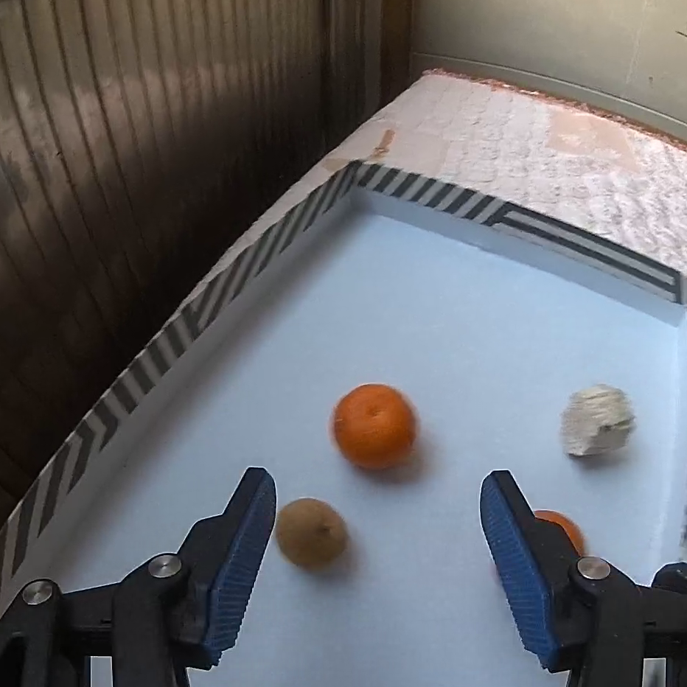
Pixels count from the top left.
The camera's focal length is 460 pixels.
Question: Which is shorter in length in real life, the brown fruit at x=309, y=531 or the orange fruit at x=375, y=424?
Answer: the brown fruit

Question: Taking the brown fruit at x=309, y=531 as the starting point, is the orange fruit at x=375, y=424 up or down in the frame?
Answer: up

